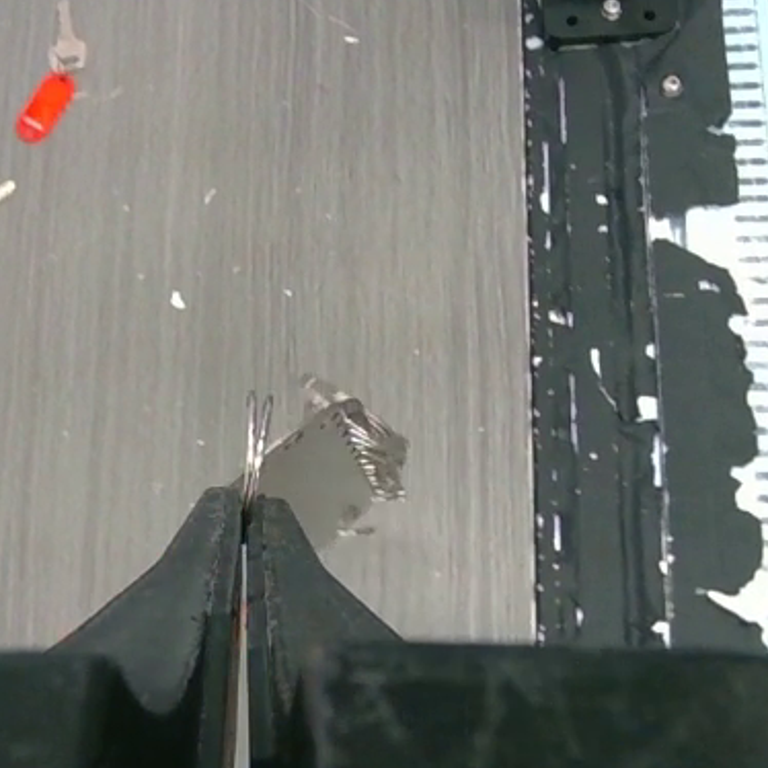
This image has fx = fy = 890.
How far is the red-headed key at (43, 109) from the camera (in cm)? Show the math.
True size ≈ 4.8 cm
Opposite edges: (26, 140), (65, 74)
Size in pixels = sqrt((65 - 26)^2 + (140 - 74)^2) = 77 px
Distance = focal length * true size / size in pixels = 890 * 4.8 / 77 = 55.5 cm
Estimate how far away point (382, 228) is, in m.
0.488
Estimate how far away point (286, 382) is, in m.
0.479
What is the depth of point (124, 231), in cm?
51.8
